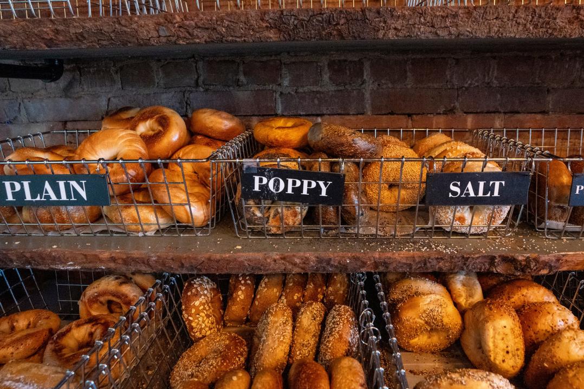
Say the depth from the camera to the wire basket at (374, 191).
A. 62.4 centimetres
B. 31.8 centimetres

A

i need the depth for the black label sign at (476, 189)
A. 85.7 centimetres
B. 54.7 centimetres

B

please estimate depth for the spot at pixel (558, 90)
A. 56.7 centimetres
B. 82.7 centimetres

B

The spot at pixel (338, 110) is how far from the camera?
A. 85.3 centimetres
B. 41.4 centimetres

A

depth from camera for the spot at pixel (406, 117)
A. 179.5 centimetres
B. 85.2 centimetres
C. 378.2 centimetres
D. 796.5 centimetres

B

